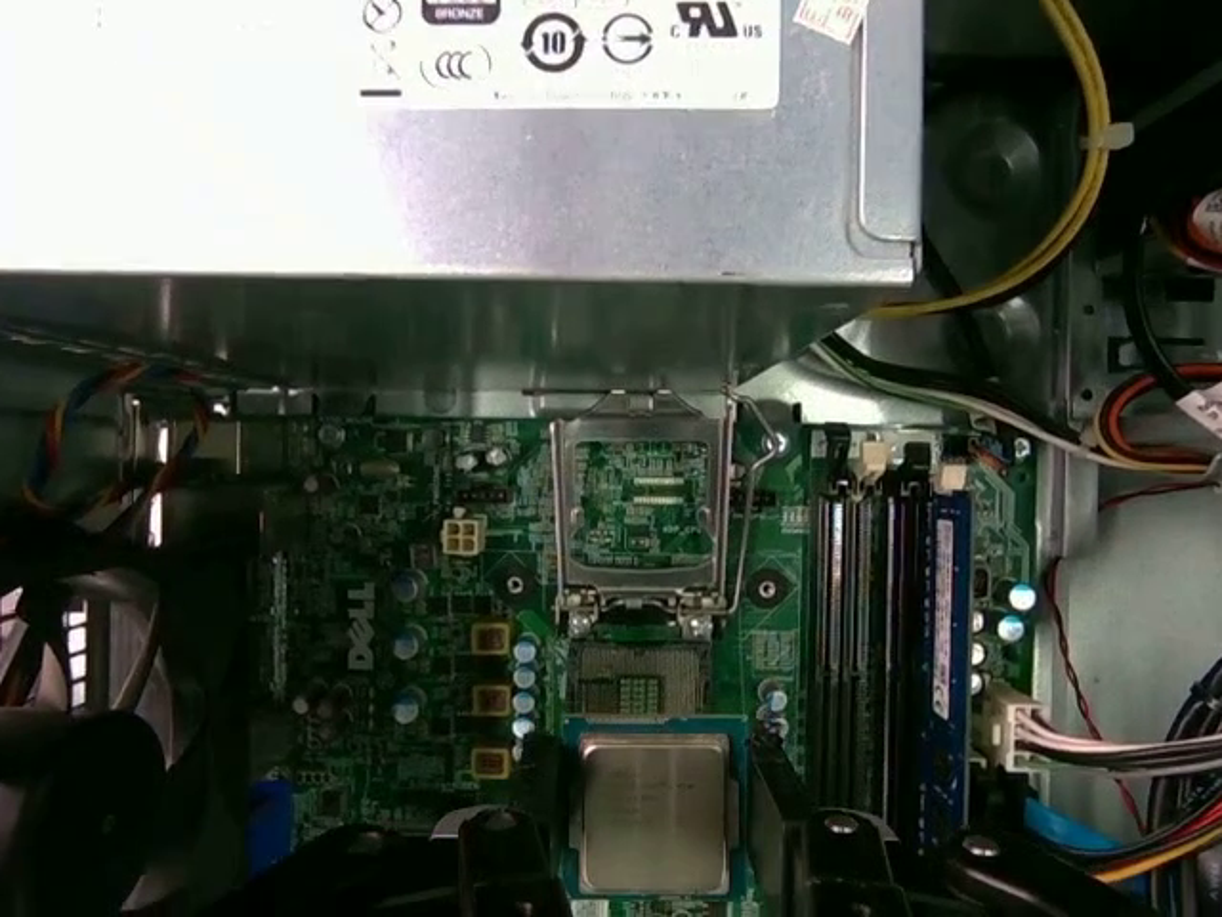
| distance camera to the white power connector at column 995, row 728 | 204 millimeters |
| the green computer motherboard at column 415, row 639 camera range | 225 millimeters |
